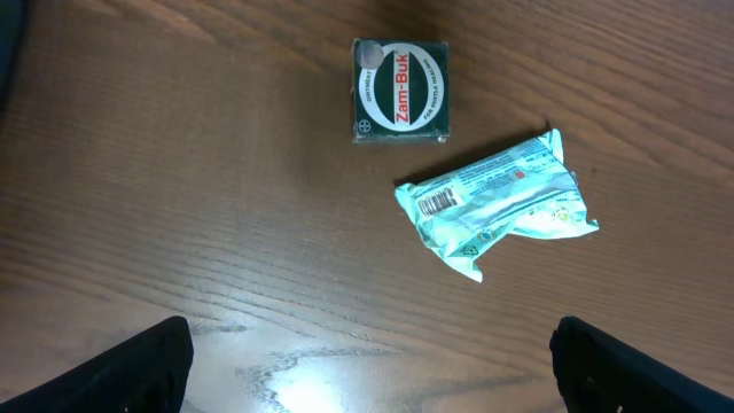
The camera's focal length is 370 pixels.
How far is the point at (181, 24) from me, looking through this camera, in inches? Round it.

10 inches

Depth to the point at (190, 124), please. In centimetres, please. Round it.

24 centimetres

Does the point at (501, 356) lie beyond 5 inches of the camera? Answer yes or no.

yes

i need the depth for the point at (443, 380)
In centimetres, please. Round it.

27 centimetres

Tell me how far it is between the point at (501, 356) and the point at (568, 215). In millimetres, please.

118 millimetres

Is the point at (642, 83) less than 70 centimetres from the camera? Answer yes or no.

yes

